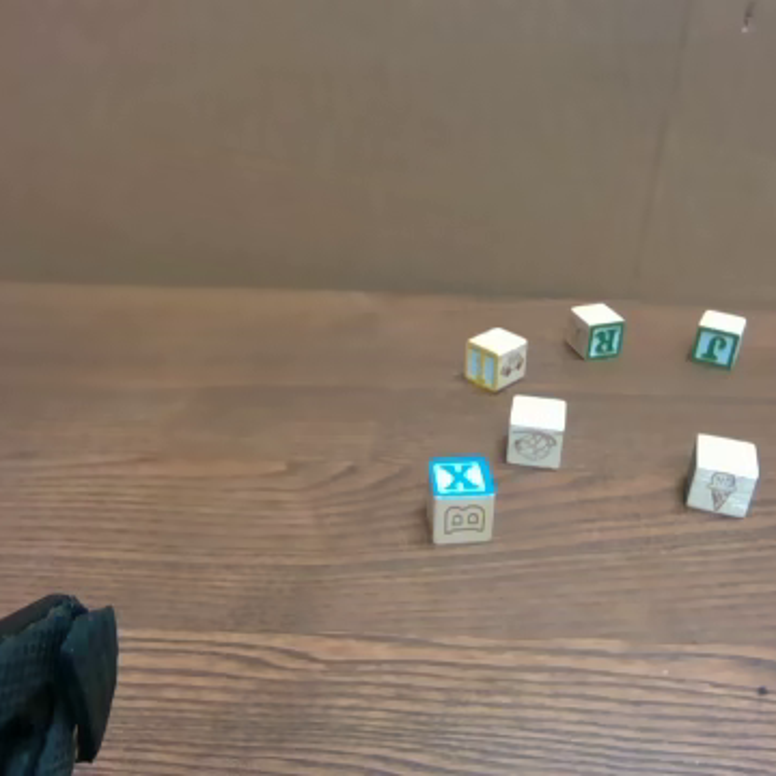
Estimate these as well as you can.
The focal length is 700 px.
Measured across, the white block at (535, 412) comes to 1.2 inches.
